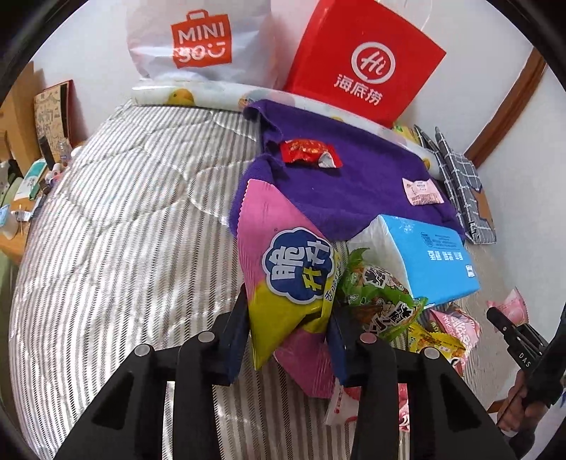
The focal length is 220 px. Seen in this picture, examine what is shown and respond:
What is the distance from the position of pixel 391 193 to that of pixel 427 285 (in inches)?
7.77

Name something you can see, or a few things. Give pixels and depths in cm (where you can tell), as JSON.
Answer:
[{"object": "white Miniso bag", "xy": [202, 39]}, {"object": "green packet", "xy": [375, 294], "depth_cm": 10.5}, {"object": "red candy", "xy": [310, 152], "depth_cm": 23.5}]

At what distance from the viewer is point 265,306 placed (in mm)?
92

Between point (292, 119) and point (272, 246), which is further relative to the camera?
point (292, 119)

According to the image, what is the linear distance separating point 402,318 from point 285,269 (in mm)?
73

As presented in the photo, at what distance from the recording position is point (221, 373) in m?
0.061

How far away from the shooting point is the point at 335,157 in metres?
0.241

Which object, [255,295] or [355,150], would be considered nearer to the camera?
[255,295]

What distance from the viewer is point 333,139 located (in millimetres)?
318

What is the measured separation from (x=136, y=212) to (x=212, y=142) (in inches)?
5.19

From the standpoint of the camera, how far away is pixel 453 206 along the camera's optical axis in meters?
0.384

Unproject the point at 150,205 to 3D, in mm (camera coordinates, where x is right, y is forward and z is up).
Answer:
(-123, 167, 32)

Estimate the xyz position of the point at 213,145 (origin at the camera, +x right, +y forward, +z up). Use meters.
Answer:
(-0.089, 0.235, 0.115)

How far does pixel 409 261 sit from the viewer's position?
0.149 meters

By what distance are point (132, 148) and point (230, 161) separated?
126 mm

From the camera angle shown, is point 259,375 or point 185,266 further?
point 185,266

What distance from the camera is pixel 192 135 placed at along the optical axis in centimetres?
23.4

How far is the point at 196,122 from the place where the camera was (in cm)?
25.2
